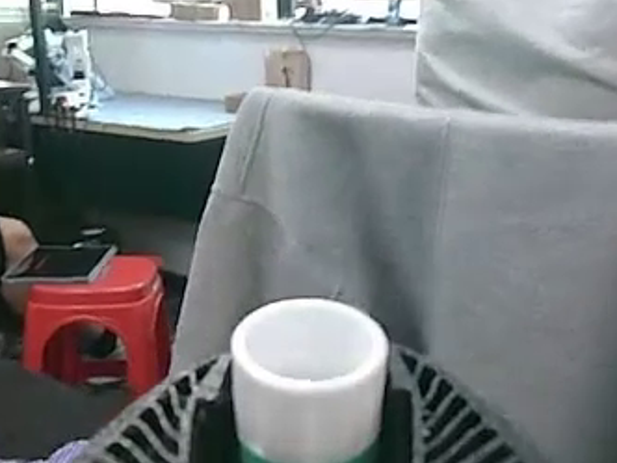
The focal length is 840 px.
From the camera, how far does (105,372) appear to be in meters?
1.899

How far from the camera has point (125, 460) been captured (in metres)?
0.100

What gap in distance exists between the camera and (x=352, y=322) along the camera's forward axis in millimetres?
128

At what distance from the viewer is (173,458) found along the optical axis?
102mm

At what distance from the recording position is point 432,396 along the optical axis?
0.118 meters

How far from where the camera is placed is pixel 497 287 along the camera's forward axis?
613mm

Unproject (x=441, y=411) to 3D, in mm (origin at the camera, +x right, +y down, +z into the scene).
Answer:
(18, 25, 114)

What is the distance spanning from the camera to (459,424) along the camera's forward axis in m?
0.111

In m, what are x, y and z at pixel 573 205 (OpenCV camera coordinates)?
(0.184, -0.018, 0.576)

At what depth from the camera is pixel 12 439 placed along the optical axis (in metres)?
0.595

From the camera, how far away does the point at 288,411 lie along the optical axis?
11.4cm
